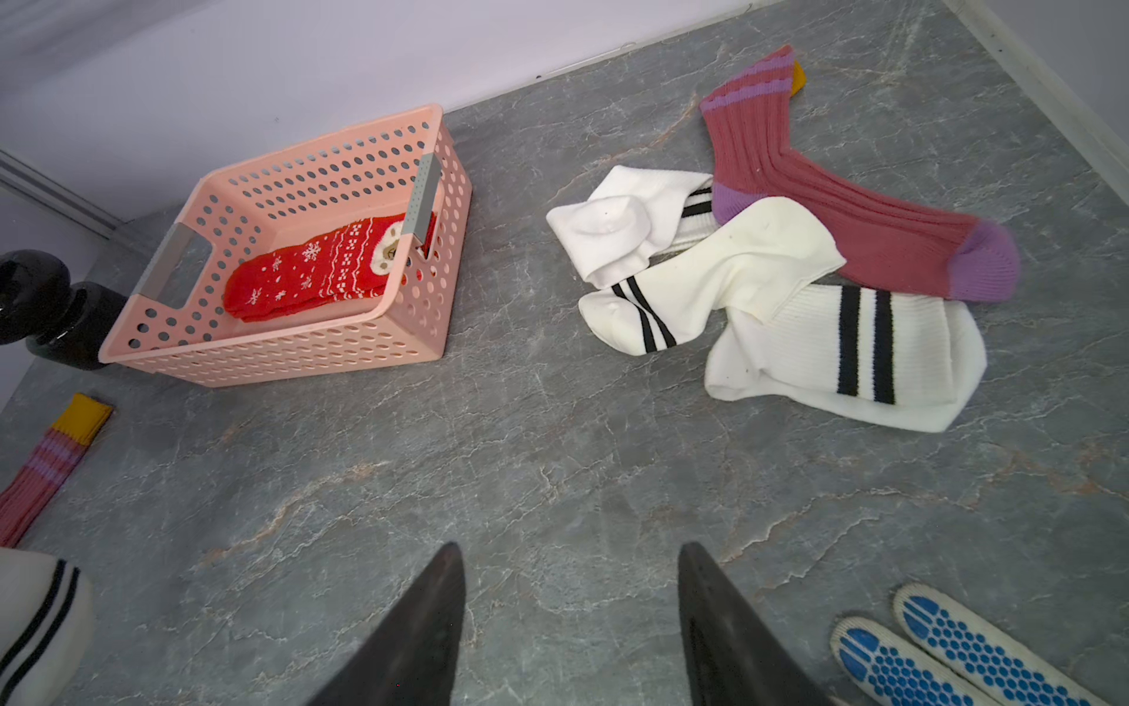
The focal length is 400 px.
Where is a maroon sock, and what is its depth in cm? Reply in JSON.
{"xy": [856, 225], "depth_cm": 27.5}
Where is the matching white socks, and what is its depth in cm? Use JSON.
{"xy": [763, 306], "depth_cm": 25.8}
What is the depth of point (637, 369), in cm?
28.4
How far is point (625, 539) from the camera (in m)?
0.238
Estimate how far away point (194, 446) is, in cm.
37.2
